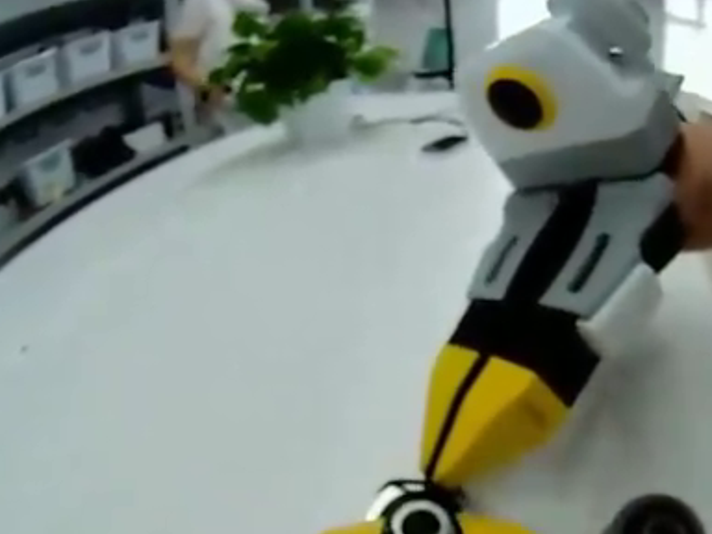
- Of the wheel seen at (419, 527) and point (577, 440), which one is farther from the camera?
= point (577, 440)
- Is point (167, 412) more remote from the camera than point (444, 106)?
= nope
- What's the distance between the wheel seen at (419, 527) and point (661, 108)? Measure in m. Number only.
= 0.175
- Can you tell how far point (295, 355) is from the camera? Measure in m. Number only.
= 0.223
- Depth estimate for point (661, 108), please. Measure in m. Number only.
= 0.106
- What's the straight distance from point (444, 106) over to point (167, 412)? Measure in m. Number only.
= 1.099
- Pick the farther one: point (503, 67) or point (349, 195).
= point (349, 195)
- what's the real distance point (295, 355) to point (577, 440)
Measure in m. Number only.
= 0.157
